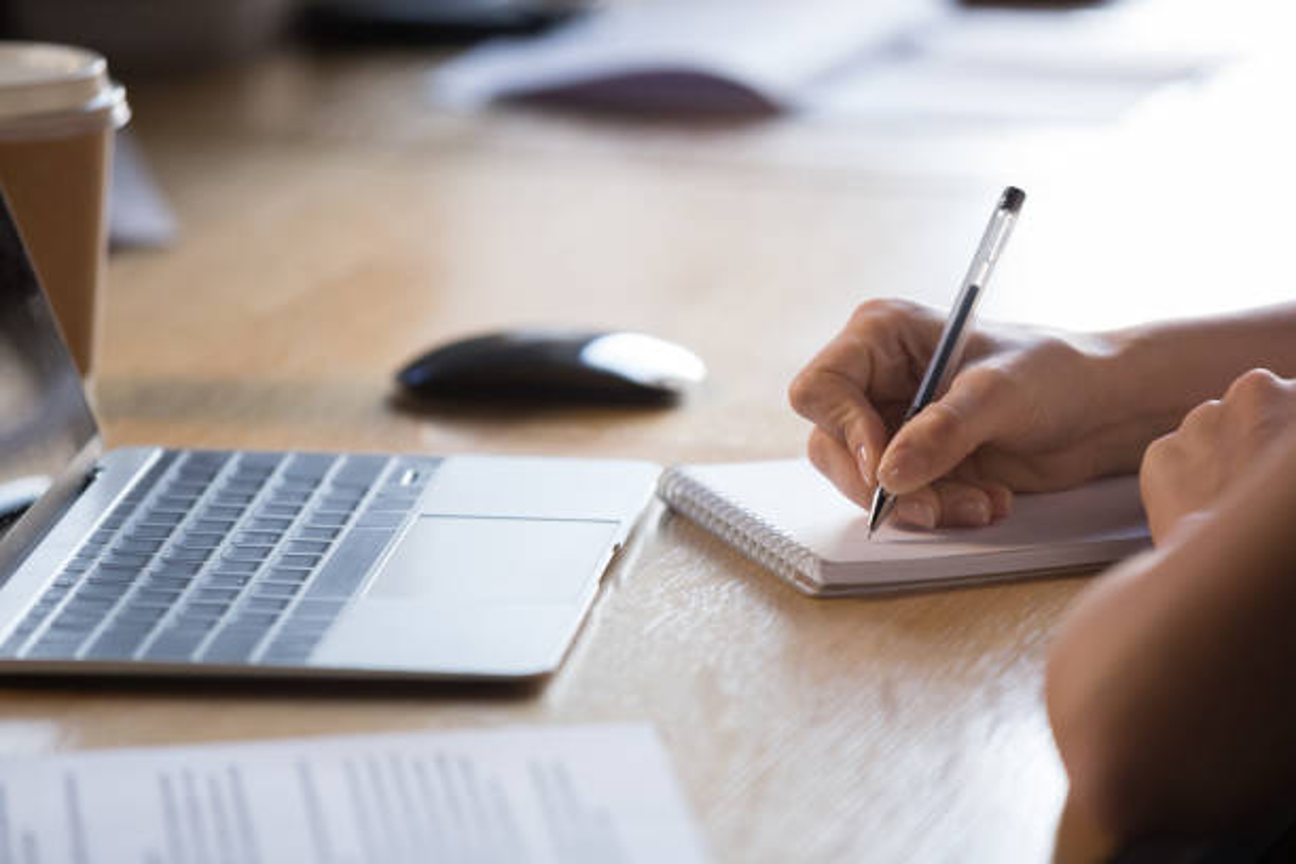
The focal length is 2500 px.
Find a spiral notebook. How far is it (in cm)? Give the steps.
Location: (896, 553)
Endpoints: (659, 494), (1142, 545)
Size in pixels = √((1142 - 659)² + (545 - 494)²) = 486 px
Physical size ≈ 16.9 cm
Distance = focal length · physical size / size in pixels = 2500 · 16.9 / 486 = 86.9 cm
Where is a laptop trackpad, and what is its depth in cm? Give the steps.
Location: (496, 560)
Endpoints: (380, 572), (610, 551)
Size in pixels = √((610 - 380)² + (572 - 551)²) = 231 px
Physical size ≈ 7.9 cm
Distance = focal length · physical size / size in pixels = 2500 · 7.9 / 231 = 85.5 cm
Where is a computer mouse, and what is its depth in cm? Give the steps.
Location: (555, 367)
Endpoints: (397, 373), (704, 367)
Size in pixels = √((704 - 397)² + (373 - 367)²) = 307 px
Physical size ≈ 12.8 cm
Distance = focal length · physical size / size in pixels = 2500 · 12.8 / 307 = 104.2 cm
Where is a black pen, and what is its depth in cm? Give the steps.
Location: (958, 331)
Endpoints: (869, 534), (1013, 187)
Size in pixels = √((1013 - 869)² + (534 - 187)²) = 376 px
Physical size ≈ 13.3 cm
Distance = focal length · physical size / size in pixels = 2500 · 13.3 / 376 = 88.4 cm
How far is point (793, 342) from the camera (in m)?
1.144
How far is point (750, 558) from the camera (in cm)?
87.0
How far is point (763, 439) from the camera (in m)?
1.012
